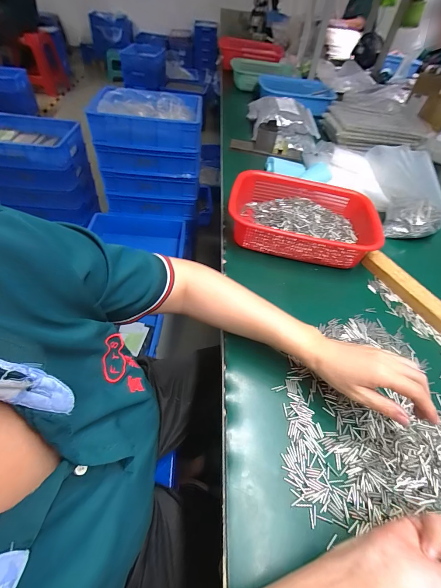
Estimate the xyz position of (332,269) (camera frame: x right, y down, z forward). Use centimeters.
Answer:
(21.8, -4.7, 55.9)

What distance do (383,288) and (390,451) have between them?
29.7 centimetres

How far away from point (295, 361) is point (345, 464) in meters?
0.136

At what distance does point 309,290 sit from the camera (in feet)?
1.706

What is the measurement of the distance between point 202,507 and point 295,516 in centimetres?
41.2

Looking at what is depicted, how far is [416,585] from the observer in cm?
20.8

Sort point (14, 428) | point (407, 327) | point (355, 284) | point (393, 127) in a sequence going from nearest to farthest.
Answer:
point (14, 428)
point (407, 327)
point (355, 284)
point (393, 127)

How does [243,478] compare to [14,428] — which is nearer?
[14,428]

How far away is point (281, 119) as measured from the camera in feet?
2.842

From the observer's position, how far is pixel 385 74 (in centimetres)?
150.8

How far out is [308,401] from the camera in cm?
38.0

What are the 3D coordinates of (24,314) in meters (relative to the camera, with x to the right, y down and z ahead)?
(-0.144, 0.015, 0.211)

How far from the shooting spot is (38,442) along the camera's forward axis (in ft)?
0.643

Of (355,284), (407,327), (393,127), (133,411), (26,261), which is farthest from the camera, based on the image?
(393,127)

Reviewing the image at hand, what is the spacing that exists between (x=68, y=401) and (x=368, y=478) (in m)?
0.331

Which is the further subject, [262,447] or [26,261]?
[262,447]

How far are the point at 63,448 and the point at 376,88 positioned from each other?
1.648m

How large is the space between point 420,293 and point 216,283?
378 millimetres

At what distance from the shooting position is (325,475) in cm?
32.6

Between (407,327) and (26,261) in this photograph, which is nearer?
(26,261)

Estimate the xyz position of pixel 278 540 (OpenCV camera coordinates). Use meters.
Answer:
(0.058, 0.246, 0.286)

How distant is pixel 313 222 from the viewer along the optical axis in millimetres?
577

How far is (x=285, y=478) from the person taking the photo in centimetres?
32.1
